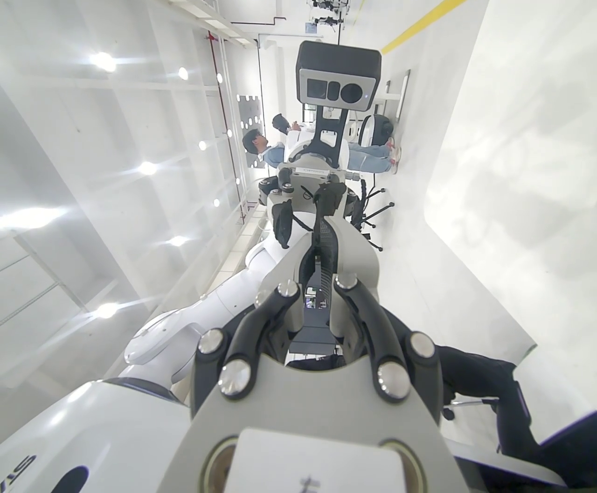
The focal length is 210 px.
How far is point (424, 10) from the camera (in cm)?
183.7
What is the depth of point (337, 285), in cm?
8.6
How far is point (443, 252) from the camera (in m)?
1.451
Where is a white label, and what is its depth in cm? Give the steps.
Pixel: (270, 461)
Edges: (232, 460), (400, 460)
Size in the image = 400 - 232 = 168 px
Actual size: about 3.6 cm
Depth = focal length * actual size / size in the image = 210 * 3.6 / 168 = 4.5 cm
